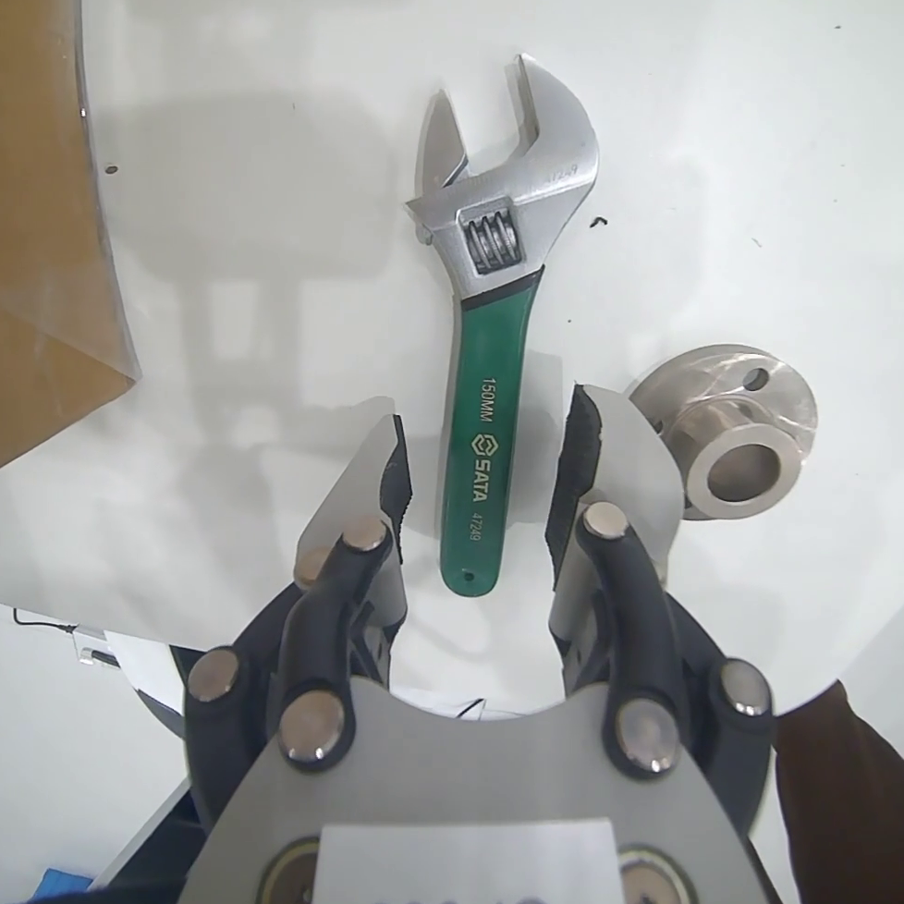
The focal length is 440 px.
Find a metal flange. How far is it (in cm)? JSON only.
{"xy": [734, 434], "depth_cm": 10.9}
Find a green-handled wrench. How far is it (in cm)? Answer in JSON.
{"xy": [493, 259], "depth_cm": 10.8}
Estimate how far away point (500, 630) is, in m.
0.180
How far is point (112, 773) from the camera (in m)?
1.444
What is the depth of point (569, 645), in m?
0.086
